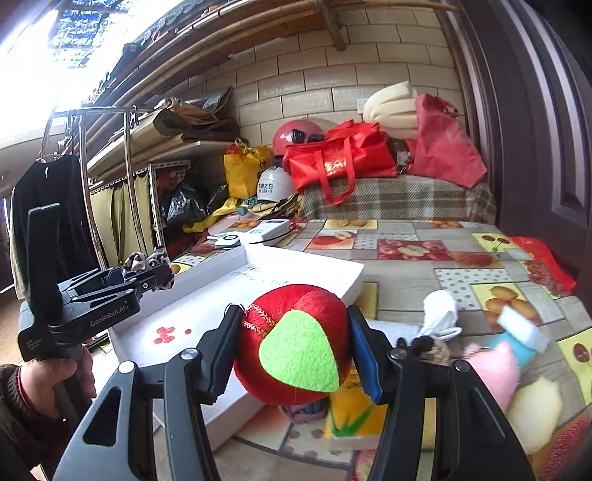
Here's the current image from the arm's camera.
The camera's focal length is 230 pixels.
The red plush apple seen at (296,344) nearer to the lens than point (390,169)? yes
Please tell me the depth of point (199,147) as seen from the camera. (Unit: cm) Looks like 88.5 centimeters.
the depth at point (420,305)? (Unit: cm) About 26.9 centimeters from the camera.
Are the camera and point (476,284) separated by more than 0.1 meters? yes
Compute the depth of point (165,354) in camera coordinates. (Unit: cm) About 21.8 centimeters from the camera.
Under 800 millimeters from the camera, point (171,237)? no
